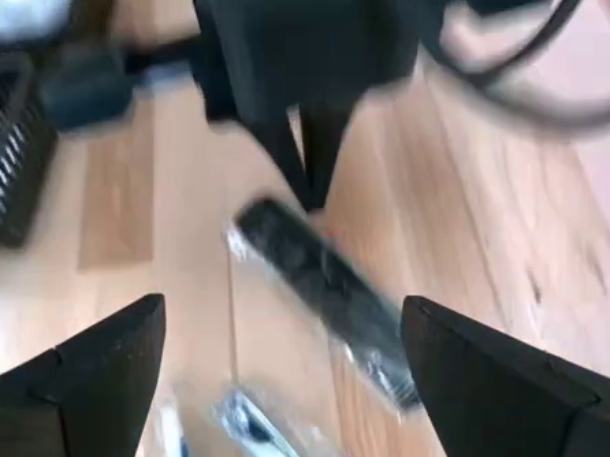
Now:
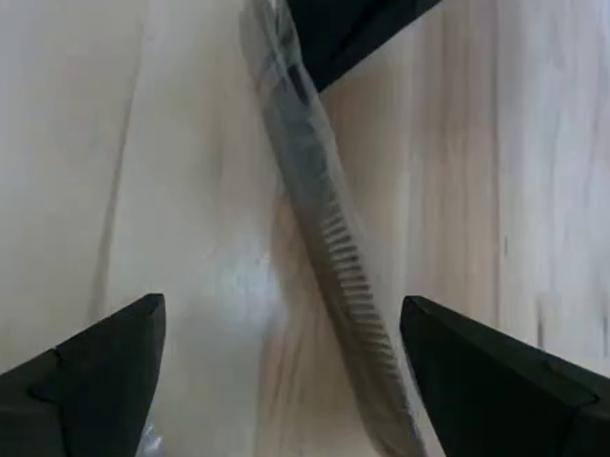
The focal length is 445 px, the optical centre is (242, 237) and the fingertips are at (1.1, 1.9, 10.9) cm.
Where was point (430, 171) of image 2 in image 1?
[413, 216]
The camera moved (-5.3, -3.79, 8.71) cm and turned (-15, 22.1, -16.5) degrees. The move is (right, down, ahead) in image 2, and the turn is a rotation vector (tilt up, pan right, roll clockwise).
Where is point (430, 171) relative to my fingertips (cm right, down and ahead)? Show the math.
Same point in image 1: (413, 216)
Lens distortion: small
Corrected for the turn = (413, 216) rotated by (15, -22.1, 16.5) degrees = (253, 126)
Disparity in x = 253 - 430 = -177 px
Pixels from centre = 253 - 242 = 11 px
Depth = (focal length · move right - pixels from centre · move ahead) / disparity = (445 · (-5.3) - 11 · 8.71) / (-177) = (-2358.5 - 95.81) / (-177) = -2454.31 / (-177) = 13.9 cm
Right of the camera = (x - centre x) · depth / focal length = (430 - 242) · 13.9 / 445 = 5.9 cm
Down from the camera = (y - centre y) · depth / focal length = (171 - 237) · 13.9 / 445 = -2.1 cm
From the fingertips = (right, down, depth) - fingertips = (5.9, -2.1, 13.9) - (1.1, 1.9, 10.9) = (4.8, -4.0, 3.0) cm
Is that point where the fingertips would close? no
